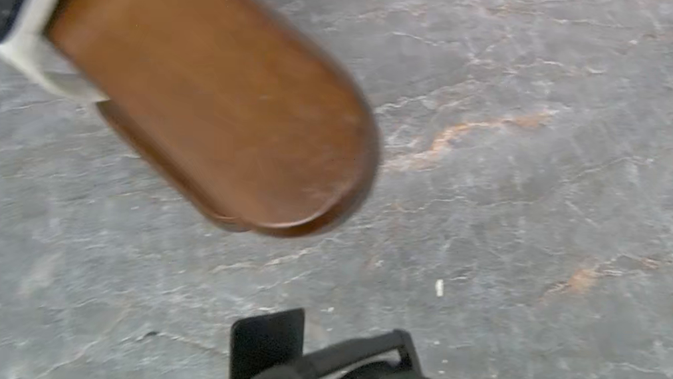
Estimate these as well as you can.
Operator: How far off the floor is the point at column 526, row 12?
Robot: 0 millimeters
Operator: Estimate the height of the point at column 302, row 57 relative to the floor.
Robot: 158 millimeters
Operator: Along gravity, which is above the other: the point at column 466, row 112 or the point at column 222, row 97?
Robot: the point at column 222, row 97
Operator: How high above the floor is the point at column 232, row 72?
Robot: 153 millimeters
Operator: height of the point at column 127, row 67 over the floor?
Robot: 147 millimeters
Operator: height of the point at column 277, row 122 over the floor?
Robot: 154 millimeters
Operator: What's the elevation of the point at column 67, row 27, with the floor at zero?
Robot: 148 millimeters
